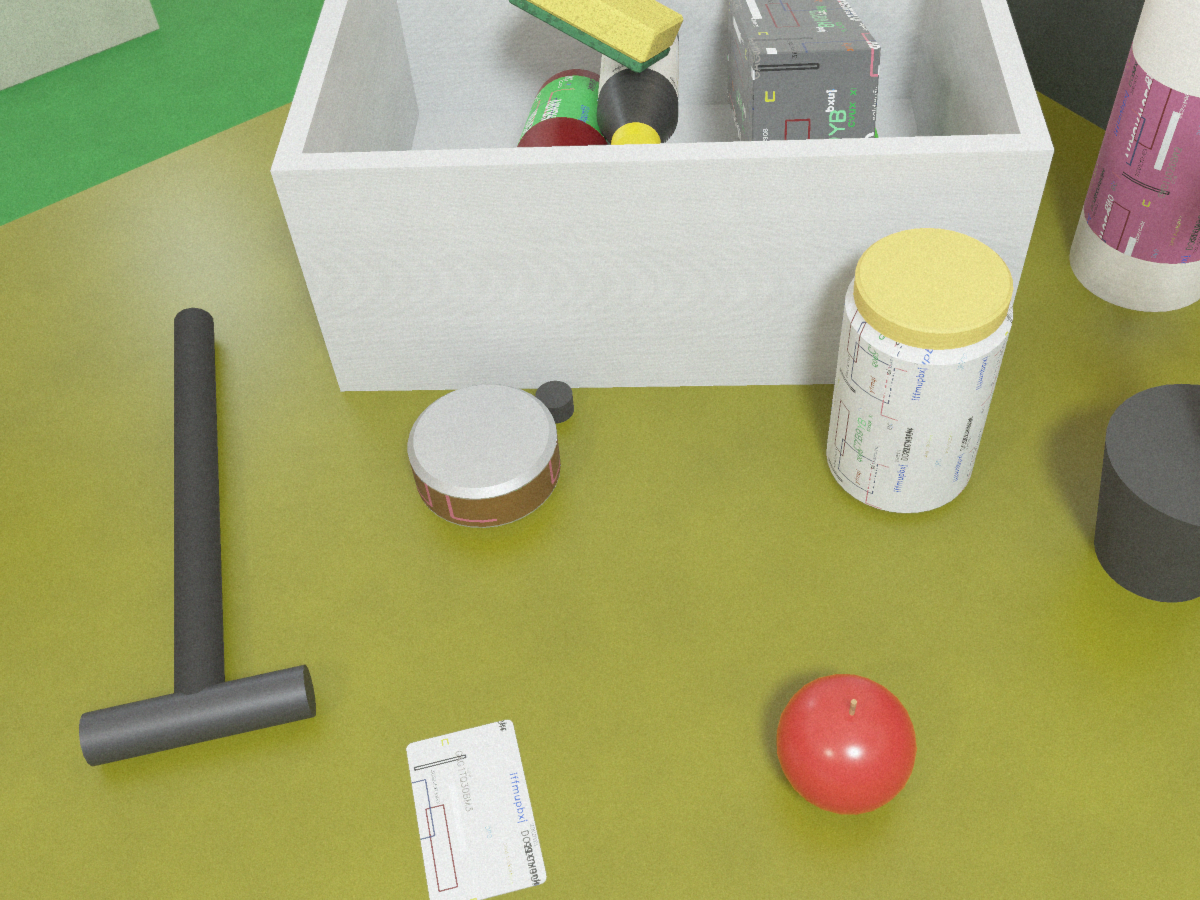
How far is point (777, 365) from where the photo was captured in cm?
75.5

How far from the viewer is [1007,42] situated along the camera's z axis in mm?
691

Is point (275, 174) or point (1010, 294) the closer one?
point (1010, 294)

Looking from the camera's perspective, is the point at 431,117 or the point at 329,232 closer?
the point at 329,232

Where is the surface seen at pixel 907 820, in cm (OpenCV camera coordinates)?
(14.4, 17.3, 58.7)

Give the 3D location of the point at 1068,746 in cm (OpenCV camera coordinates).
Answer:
(22.6, 14.3, 60.6)

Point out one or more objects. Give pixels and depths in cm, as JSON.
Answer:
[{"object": "box", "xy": [801, 70], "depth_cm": 70.6}, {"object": "hammer", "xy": [196, 596], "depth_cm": 66.1}]

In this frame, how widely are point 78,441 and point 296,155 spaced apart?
0.803 ft

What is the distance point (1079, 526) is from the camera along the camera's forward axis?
688 mm

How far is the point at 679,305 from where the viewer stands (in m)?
0.720

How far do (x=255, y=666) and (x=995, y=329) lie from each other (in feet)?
1.355

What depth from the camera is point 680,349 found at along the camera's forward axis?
74.7 cm

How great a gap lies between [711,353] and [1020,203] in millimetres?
193

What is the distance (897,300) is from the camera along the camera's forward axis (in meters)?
0.604

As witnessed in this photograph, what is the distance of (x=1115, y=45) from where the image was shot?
1.024 metres

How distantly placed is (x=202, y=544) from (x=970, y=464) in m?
0.421

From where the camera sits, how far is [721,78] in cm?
93.3

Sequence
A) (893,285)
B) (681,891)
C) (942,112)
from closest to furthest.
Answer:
(681,891)
(893,285)
(942,112)
